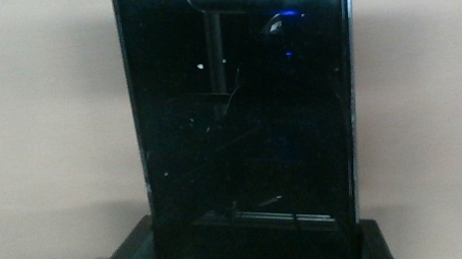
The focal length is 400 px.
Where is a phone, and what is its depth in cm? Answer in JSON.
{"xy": [236, 45], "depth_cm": 11.6}
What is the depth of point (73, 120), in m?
0.154
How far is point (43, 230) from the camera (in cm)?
16.5
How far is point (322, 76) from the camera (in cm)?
11.8
